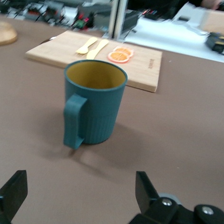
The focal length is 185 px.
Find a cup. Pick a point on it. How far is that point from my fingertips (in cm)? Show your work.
Where the fingertips would meet: pixel (81, 181), depth ≈ 16.4 cm
Cup: pixel (94, 102), depth ≈ 21.8 cm
Ahead = object depth - fingertip depth = 21.8 - 16.4 = 5.4 cm
Right of the fingertips ≈ 1.2 cm
Down from the fingertips ≈ -7.3 cm
Straight-line distance = √(ahead² + right² + down²) = √(5.4² + 1.2² + (-7.3)²) = 9.2 cm
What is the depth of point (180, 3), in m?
1.201
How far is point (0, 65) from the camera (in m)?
0.428
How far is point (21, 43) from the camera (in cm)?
55.0
